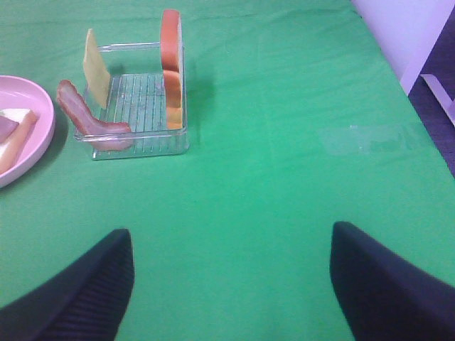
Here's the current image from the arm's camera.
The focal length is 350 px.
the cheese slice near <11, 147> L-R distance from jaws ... left 0.260 metres
